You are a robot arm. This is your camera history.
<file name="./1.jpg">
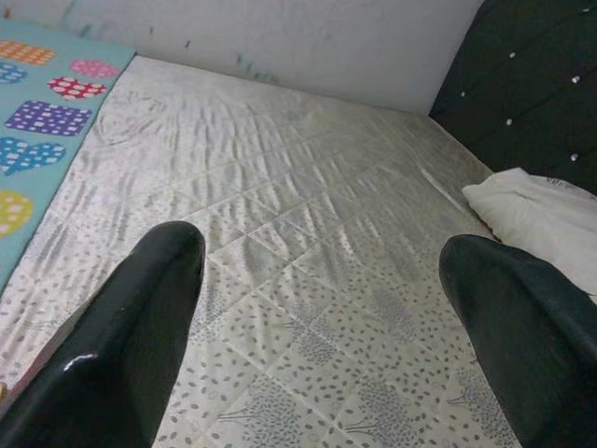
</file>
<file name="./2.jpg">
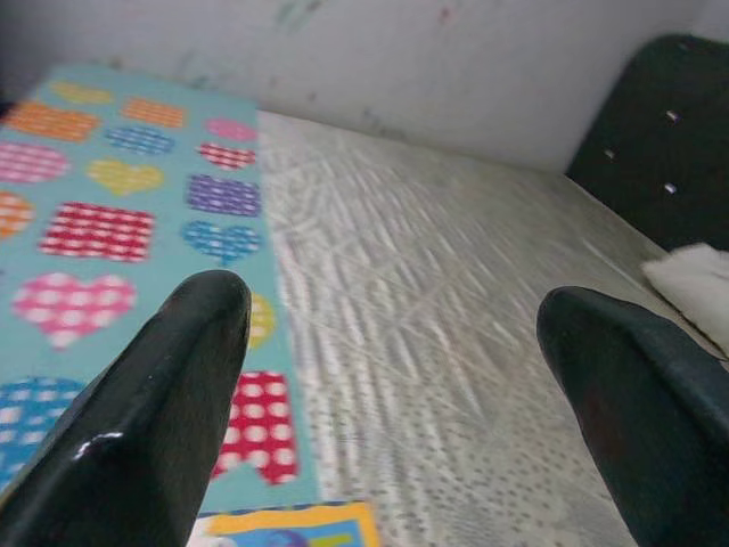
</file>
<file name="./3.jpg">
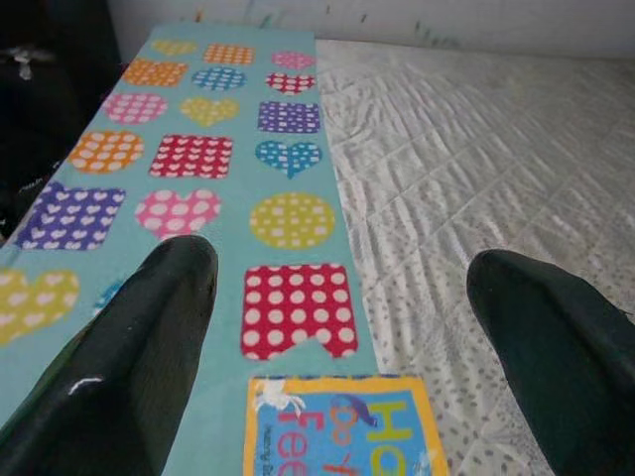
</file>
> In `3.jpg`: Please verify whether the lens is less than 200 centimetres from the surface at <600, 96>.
yes
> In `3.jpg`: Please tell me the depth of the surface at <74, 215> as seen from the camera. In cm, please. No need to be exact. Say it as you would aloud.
fifty-eight centimetres
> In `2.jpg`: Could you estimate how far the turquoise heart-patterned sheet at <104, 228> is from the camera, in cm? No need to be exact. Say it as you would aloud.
sixty-eight centimetres
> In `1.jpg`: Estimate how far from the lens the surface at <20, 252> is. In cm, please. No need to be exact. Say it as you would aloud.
fifty-one centimetres
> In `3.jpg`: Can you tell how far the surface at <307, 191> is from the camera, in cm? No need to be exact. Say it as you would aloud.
sixty-seven centimetres
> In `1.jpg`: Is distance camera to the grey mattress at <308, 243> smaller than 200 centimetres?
yes
